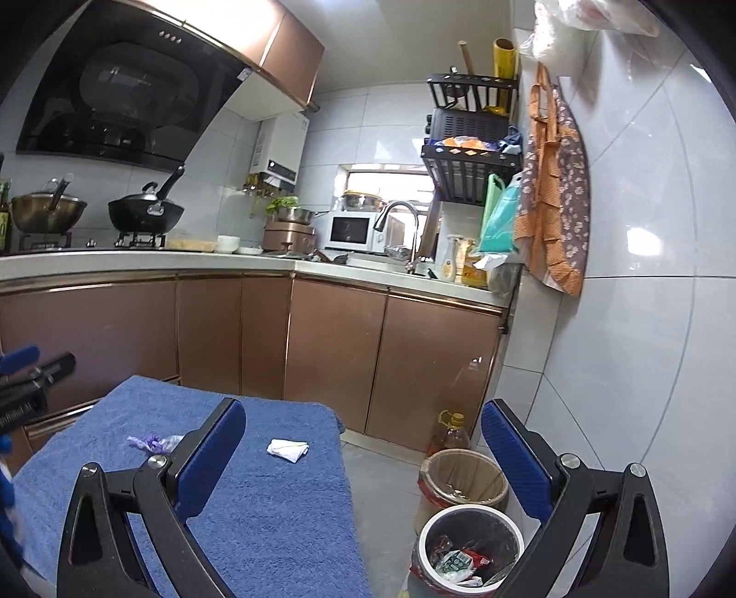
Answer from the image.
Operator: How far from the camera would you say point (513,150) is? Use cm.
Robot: 78.3 centimeters
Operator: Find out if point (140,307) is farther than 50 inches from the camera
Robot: no
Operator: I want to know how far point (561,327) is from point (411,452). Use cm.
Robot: 80.4 centimeters
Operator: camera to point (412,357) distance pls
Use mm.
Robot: 1075 millimeters
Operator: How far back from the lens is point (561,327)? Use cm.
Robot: 65.1 centimeters
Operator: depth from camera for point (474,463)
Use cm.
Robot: 81.3 centimeters
